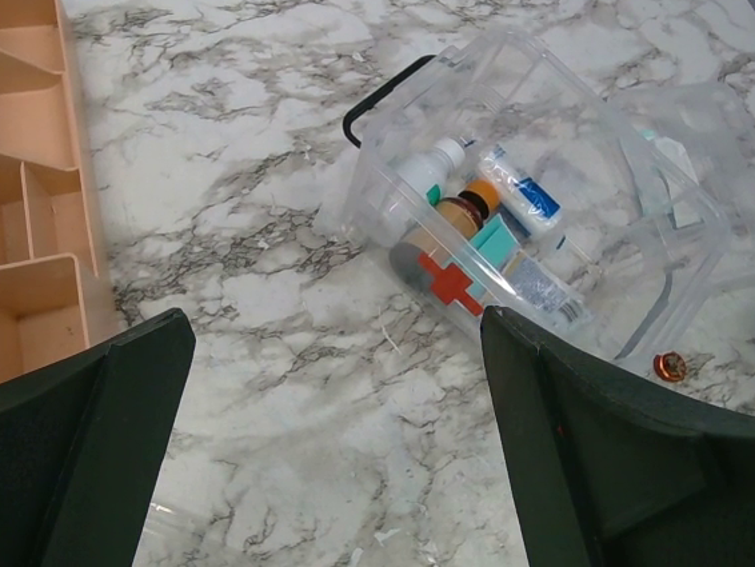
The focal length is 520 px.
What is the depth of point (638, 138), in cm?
35.4
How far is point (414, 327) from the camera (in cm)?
40.3
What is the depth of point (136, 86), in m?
0.427
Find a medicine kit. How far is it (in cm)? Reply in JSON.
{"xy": [508, 190], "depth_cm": 42.7}
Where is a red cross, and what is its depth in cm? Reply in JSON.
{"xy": [450, 286], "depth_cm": 35.2}
